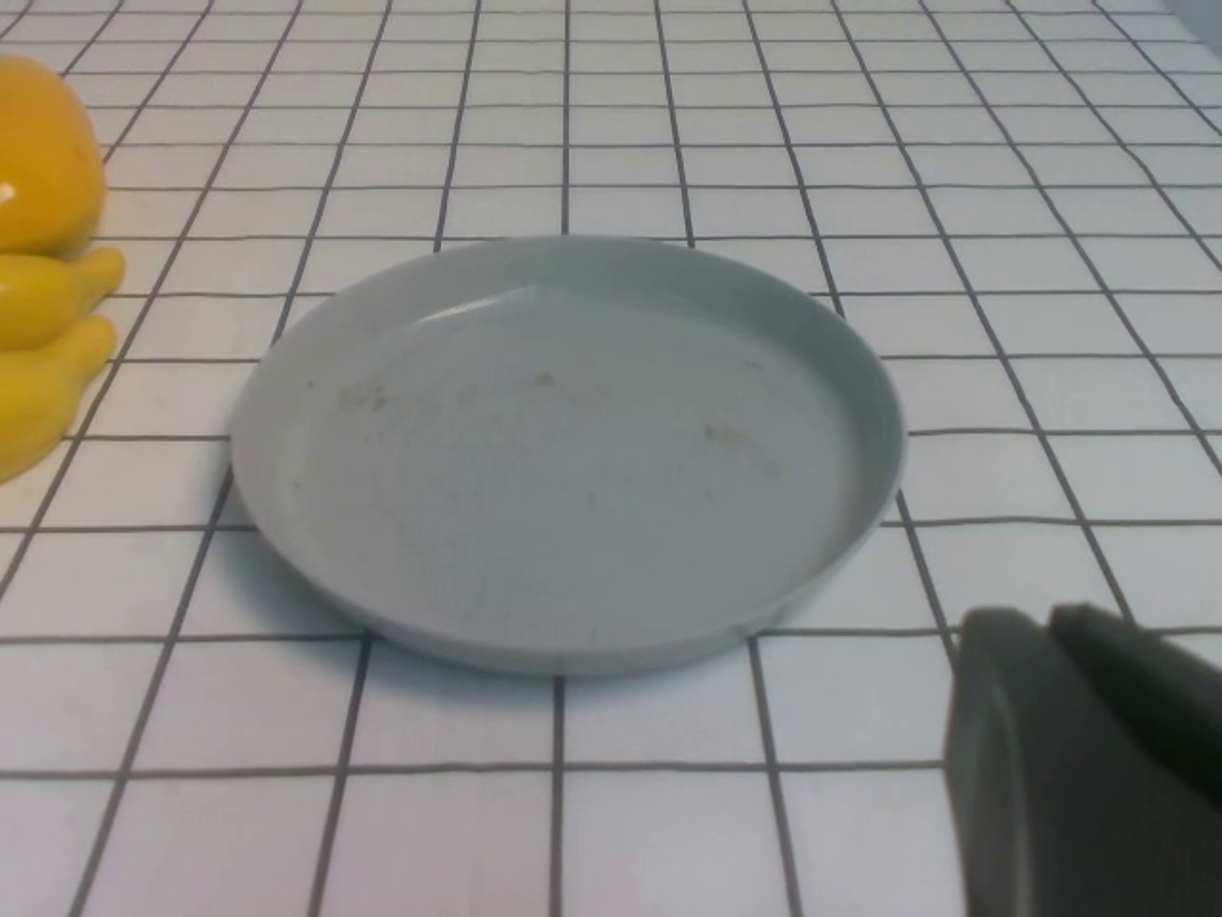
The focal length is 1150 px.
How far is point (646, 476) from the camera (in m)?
0.346
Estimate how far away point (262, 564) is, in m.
0.320
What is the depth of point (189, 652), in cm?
29.6
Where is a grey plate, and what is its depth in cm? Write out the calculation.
Location: (575, 440)
Endpoints: (233, 456), (904, 456)
Apparent size = 904 - 233 = 671 px
Physical size ~ 19.0 cm
Distance = focal length * physical size / apparent size = 1150 * 19.0 / 671 = 32.6 cm
